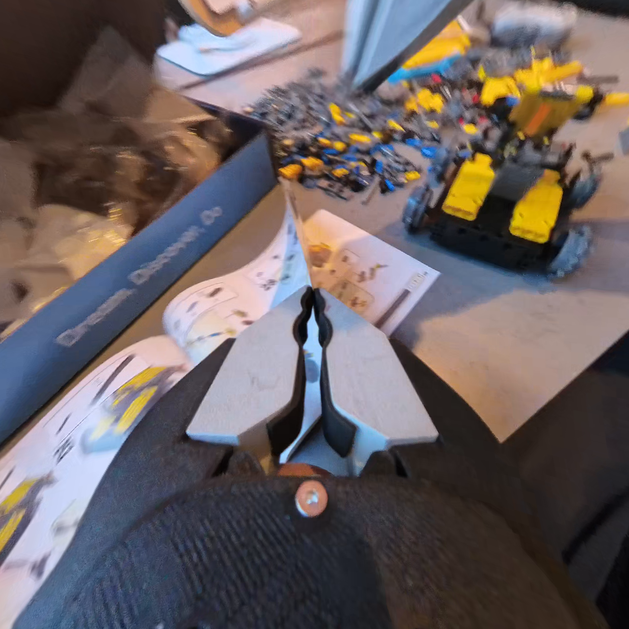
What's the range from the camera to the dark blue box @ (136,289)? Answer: 197mm
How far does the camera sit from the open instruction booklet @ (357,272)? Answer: 219mm
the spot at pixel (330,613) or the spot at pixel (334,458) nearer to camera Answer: the spot at pixel (330,613)
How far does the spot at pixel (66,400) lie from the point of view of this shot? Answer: 164mm
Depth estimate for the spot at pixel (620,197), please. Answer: 245mm
